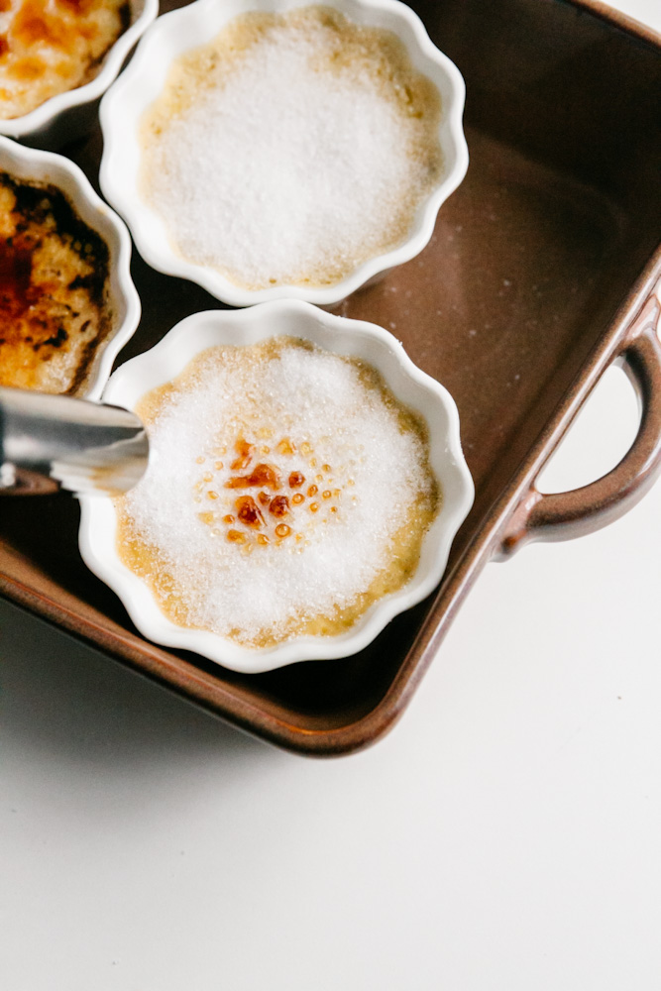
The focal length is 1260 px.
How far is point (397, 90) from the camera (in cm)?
32.0
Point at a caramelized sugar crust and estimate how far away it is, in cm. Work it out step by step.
Position in the image: (275, 495)
Edges: (118, 551), (427, 444)
Apparent size = sqrt((427 - 118)^2 + (551 - 444)^2) = 327 px
Real size ≈ 7.8 cm
Depth = focal length * real size / apparent size = 1260 * 7.8 / 327 = 30.1 cm
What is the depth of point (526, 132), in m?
0.330
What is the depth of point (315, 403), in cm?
30.3
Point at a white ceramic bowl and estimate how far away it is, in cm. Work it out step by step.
Position in the image: (332, 342)
Edges: (139, 627), (403, 351)
Apparent size = sqrt((403 - 139)^2 + (627 - 351)^2) = 382 px
Real size ≈ 8.9 cm
Depth = focal length * real size / apparent size = 1260 * 8.9 / 382 = 29.4 cm
